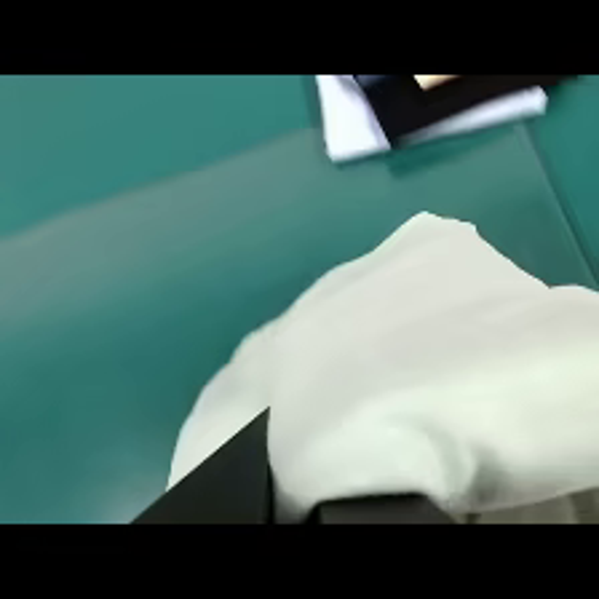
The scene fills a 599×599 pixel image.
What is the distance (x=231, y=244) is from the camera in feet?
1.59

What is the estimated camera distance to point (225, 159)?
1.669 ft

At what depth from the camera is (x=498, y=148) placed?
1.540 ft

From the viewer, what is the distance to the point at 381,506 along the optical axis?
12.0 centimetres

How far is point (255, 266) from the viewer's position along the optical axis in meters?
0.48

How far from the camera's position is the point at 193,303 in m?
0.48

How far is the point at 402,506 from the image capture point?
4.46 inches

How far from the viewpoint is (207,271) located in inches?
19.05
